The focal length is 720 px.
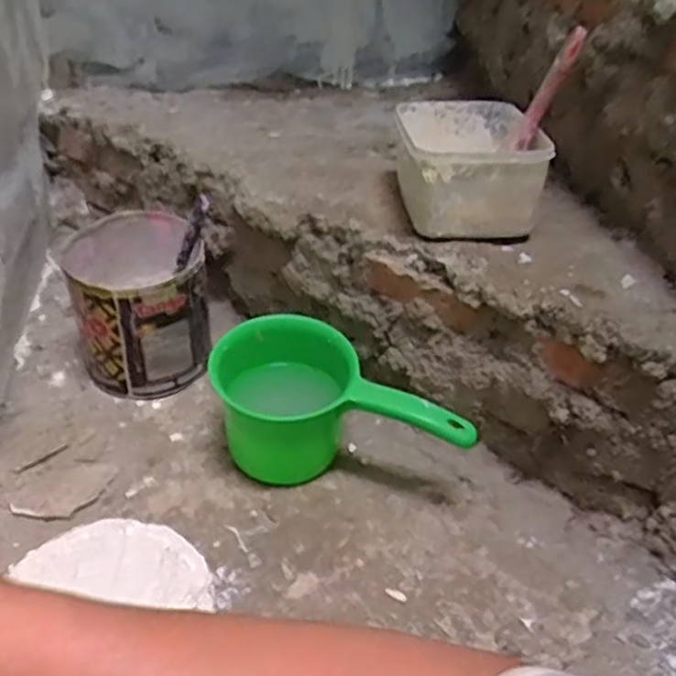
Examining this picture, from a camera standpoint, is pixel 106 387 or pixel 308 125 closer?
pixel 106 387

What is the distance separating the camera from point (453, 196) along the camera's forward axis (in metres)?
0.647

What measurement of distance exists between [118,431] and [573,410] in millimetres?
458

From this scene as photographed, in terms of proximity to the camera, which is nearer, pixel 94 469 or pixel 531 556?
pixel 531 556

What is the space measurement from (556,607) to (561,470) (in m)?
0.123

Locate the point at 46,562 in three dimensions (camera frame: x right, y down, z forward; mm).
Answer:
(-251, 193, 615)

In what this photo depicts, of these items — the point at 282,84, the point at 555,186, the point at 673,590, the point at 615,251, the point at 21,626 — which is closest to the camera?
the point at 21,626

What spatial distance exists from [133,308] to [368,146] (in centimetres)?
37.7

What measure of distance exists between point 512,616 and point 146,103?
0.774 meters

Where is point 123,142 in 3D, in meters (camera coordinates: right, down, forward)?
(-0.266, -0.242, 0.887)

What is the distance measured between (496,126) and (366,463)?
38.7 cm

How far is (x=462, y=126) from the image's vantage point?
2.577ft

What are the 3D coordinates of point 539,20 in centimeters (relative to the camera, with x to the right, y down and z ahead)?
(22.9, -36.1, 81.4)

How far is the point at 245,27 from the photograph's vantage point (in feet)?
3.246

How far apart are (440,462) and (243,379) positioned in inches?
8.42

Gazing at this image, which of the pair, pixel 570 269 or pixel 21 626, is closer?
pixel 21 626

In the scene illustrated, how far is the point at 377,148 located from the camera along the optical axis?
0.893 m

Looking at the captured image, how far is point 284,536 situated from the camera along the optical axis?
0.659m

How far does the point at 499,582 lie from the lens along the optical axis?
62.5 cm

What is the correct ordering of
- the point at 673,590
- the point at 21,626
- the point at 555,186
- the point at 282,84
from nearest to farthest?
the point at 21,626
the point at 673,590
the point at 555,186
the point at 282,84

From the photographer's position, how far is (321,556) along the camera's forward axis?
2.100ft

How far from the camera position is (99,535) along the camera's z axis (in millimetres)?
636

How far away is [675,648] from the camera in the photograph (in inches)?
22.97
